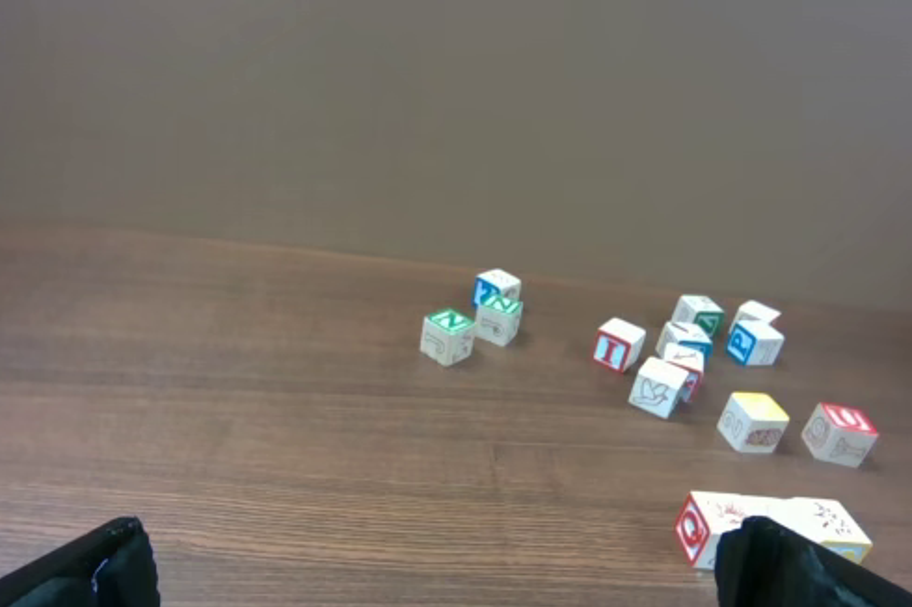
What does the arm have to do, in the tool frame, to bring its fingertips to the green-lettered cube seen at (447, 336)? 2 mm to the right, 125 mm down, 332 mm forward
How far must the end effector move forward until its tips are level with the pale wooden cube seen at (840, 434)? roughly 268 mm
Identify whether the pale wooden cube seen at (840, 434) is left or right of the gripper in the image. right
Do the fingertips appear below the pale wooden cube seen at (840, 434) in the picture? yes
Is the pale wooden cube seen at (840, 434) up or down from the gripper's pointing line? down
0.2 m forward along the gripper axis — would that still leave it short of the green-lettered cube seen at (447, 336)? yes
